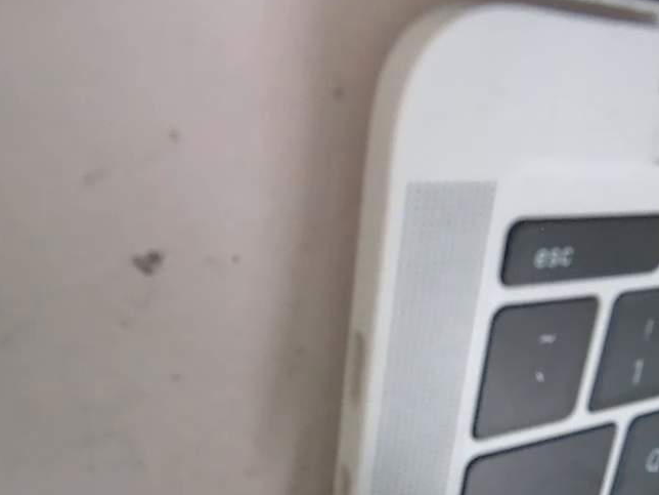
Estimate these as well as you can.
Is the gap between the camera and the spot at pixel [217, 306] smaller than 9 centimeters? yes
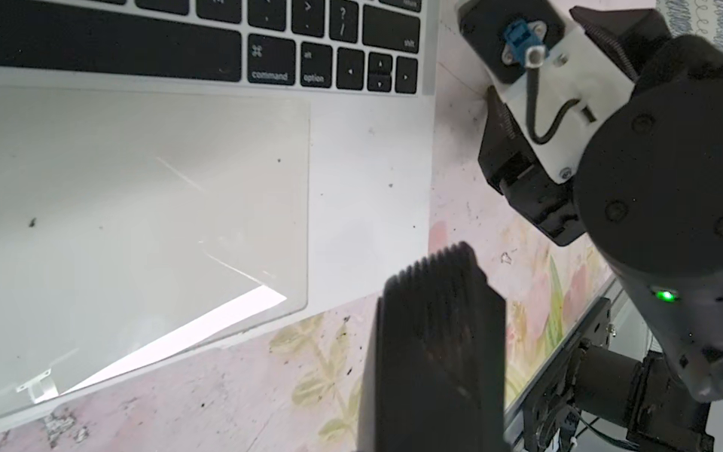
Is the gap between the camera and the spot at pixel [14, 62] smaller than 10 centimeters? no
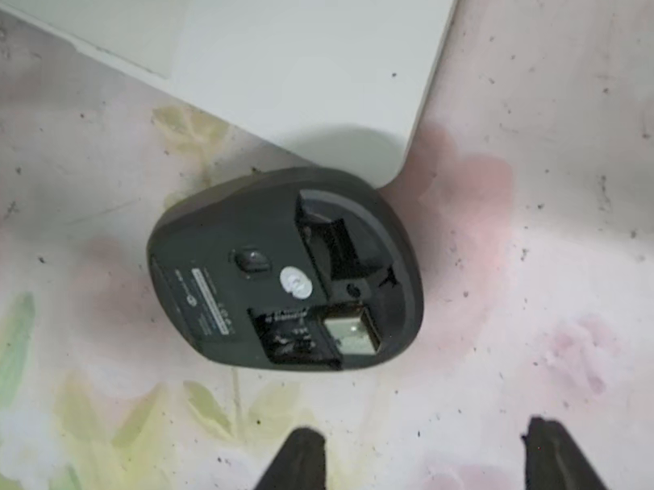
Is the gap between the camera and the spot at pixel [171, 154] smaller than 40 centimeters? yes
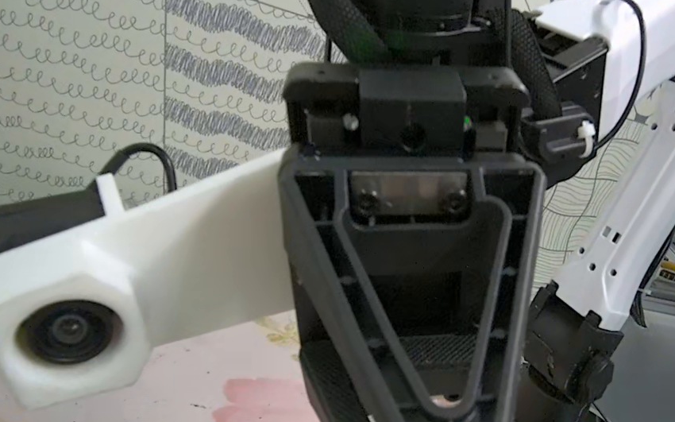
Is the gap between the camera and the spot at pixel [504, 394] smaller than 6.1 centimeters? no
